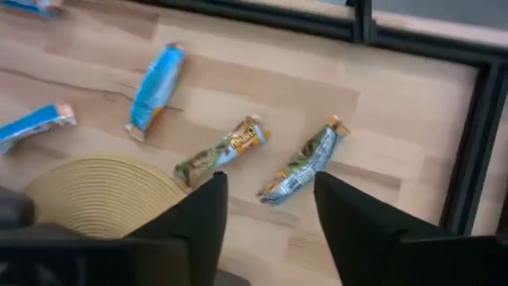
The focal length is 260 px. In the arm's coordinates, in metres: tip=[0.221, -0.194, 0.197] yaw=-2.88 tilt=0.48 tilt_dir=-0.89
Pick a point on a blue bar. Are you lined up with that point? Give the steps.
Blue bar: pixel (155, 90)
Spot straight below the gripper: (296, 170)
Offset right in the image ≈ -0.171 m
Offset up in the image ≈ 0.097 m
Image right, in the arm's axes = (cos(yaw), sin(yaw)) = (cos(-2.88), sin(-2.88)) = (-0.966, -0.259)
Image up, in the arm's axes = (-sin(yaw), cos(yaw)) = (0.259, -0.966)
Move = offset right × image right + offset up × image up = -0.171 × (-0.966, -0.259) + 0.097 × (0.259, -0.966) = (0.190, -0.049) m
New position = tip + move = (0.221, -0.194) + (0.190, -0.049) = (0.411, -0.243) m
Distance to move = √(0.190² + (-0.049)²) = 0.196 m
Lined up (within 0.02 m)? 0.196 ≥ 0.02, so no
